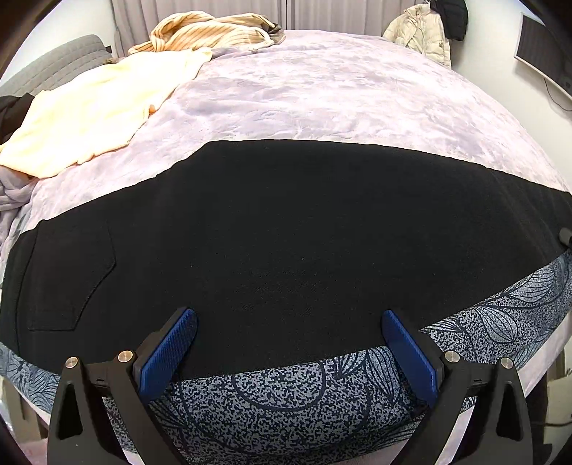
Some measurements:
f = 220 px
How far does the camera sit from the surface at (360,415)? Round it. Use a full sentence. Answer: Relative to the camera, the surface at (360,415) sits at a depth of 7 cm.
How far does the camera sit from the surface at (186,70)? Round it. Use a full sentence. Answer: Relative to the camera, the surface at (186,70) sits at a depth of 39 cm.
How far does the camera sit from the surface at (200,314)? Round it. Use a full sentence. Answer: Relative to the camera, the surface at (200,314) sits at a depth of 10 cm.
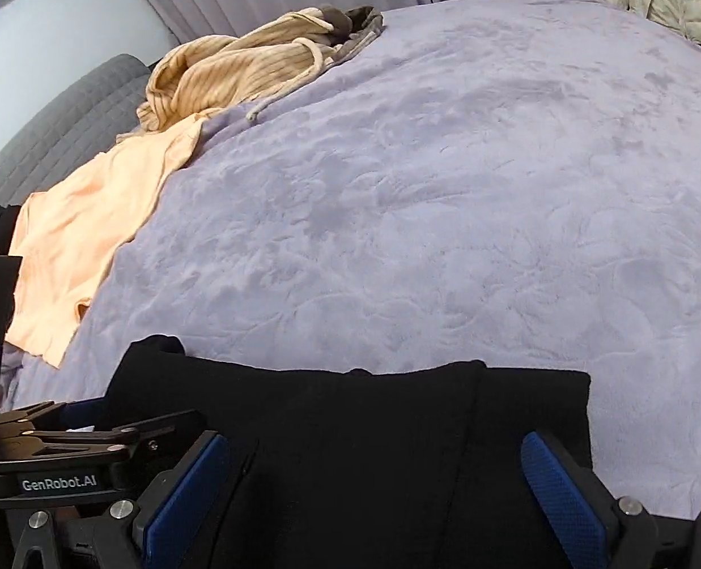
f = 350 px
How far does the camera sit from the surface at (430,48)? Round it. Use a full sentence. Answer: Relative to the camera, the surface at (430,48) sits at a depth of 49 cm.
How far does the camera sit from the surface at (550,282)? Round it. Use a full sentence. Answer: Relative to the camera, the surface at (550,282) sits at a depth of 15 cm.
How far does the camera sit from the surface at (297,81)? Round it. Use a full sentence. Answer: Relative to the camera, the surface at (297,81) sits at a depth of 60 cm.
